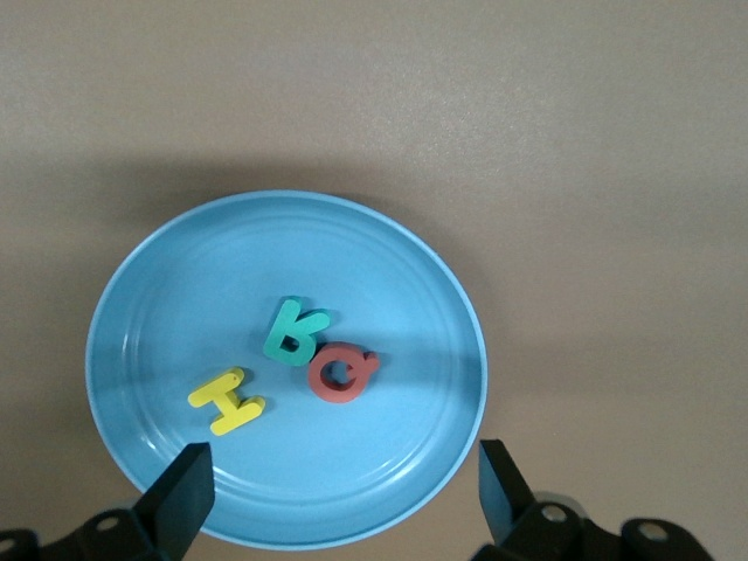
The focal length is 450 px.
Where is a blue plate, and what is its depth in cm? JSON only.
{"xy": [318, 473], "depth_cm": 25.9}
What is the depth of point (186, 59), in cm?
20.4
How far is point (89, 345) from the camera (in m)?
0.211
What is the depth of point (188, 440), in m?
0.249
